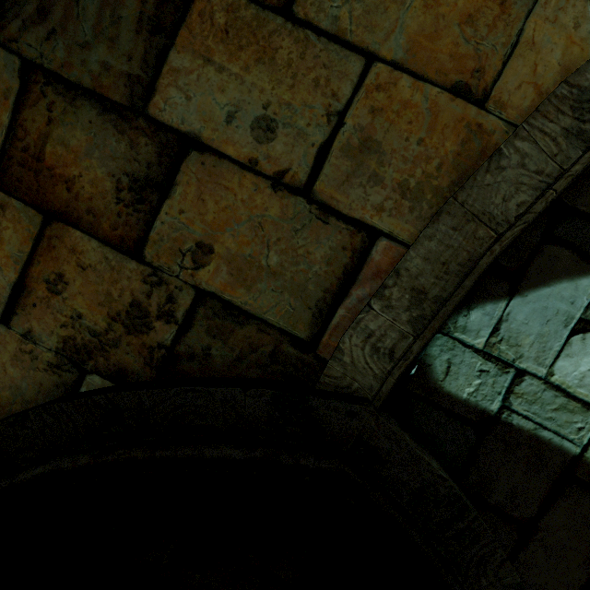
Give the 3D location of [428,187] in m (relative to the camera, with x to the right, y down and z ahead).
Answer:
(0.64, -0.51, 1.41)

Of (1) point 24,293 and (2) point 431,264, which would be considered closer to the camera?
(2) point 431,264

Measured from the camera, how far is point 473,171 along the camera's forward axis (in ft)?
4.56

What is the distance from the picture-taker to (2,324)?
1.60 m

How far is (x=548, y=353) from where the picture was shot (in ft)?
4.94

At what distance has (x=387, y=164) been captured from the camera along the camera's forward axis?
1.41m

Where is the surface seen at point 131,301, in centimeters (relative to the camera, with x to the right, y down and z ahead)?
(-86, 4, 155)

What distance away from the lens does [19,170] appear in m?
1.52

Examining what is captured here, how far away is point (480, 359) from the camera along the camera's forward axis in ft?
5.05

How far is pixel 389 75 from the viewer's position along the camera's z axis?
1.38 metres

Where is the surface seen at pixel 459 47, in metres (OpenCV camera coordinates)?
(0.75, -1.13, 1.35)

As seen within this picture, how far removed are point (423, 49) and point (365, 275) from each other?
1065mm

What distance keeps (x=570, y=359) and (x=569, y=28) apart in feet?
5.04

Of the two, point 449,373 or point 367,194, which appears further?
point 449,373

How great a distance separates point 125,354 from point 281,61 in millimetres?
1665

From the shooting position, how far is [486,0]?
1.32 metres

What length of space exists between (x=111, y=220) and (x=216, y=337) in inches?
31.8

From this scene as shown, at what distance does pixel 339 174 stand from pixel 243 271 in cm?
67

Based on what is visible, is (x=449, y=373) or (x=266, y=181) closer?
(x=266, y=181)

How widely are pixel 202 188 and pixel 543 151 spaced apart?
161 centimetres

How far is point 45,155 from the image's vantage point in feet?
4.95
